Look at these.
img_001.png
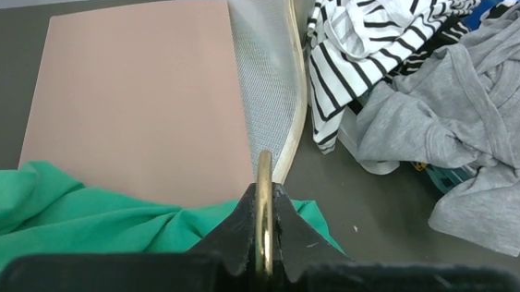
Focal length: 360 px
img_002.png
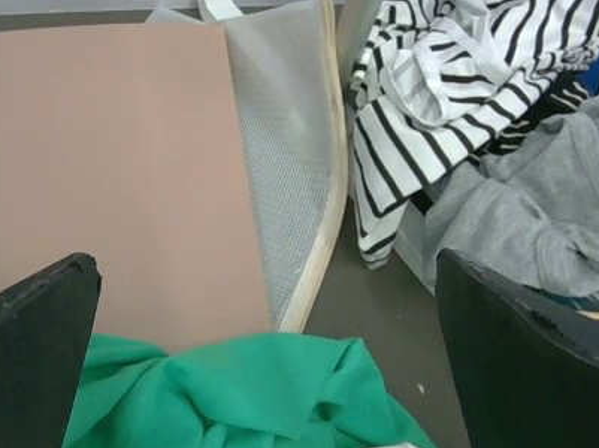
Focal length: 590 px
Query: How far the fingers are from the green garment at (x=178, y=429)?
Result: 16.5 cm
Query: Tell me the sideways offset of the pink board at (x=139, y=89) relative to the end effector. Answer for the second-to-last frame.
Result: 14.9 cm left
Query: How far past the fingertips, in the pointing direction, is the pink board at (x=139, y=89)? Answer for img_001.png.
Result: 24.0 cm
